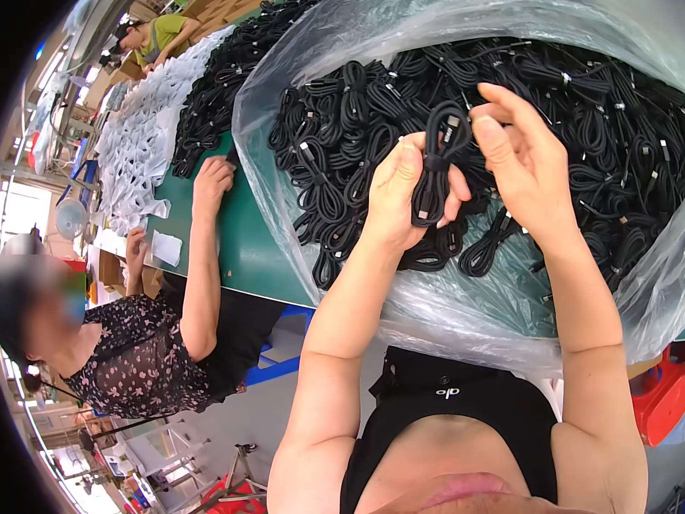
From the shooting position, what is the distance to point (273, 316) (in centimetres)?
64.5

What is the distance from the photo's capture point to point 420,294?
32.7 centimetres

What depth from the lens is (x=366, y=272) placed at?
0.275 metres

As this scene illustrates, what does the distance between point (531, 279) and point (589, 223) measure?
111 mm

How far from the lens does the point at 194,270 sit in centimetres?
43.6

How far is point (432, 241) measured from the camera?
1.063 ft

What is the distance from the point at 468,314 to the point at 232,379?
614mm

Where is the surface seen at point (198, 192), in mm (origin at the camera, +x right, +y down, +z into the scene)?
(-283, -123, 442)

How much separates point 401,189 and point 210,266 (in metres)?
0.393

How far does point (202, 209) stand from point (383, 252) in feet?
1.218

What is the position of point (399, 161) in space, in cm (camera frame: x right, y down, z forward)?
(4.7, -8.2, 21.2)

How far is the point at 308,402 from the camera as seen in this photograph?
0.277 metres

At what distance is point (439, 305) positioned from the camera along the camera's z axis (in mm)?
314

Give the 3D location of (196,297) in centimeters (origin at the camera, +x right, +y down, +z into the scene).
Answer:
(-27.1, 7.0, 42.4)

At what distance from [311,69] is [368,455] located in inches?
20.76

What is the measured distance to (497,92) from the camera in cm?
14.3

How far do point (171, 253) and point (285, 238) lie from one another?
39.8 centimetres

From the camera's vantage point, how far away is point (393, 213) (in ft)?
0.716
